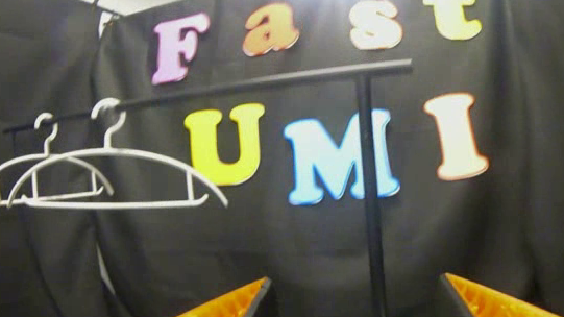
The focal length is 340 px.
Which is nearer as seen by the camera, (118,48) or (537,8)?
(537,8)

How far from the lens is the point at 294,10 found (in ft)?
3.863

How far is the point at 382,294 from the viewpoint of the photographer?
39.7cm

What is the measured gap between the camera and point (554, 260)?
710 mm

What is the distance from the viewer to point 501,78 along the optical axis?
3.013ft

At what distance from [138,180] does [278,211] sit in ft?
1.847

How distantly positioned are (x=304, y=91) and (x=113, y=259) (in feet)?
3.638

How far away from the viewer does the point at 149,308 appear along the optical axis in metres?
1.220

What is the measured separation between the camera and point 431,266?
0.965 meters

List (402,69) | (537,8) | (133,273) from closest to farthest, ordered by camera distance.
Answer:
(402,69) < (537,8) < (133,273)

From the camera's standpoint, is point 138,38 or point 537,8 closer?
point 537,8

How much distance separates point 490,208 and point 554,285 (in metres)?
0.374

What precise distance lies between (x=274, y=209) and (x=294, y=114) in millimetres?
366

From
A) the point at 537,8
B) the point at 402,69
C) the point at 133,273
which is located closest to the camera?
the point at 402,69

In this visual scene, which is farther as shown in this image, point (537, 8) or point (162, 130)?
point (162, 130)

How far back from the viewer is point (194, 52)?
1.280 metres

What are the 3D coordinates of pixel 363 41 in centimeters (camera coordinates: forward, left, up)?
(109.4, -27.6, 47.0)

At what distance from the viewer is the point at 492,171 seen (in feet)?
3.038

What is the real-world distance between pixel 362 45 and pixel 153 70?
0.871m

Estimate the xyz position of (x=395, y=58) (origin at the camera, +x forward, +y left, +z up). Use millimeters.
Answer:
(1049, -378, 385)

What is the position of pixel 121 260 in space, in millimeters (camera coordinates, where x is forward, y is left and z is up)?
(1236, 690, -482)

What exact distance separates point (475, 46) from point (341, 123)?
562mm

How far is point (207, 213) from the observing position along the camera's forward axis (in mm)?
1156
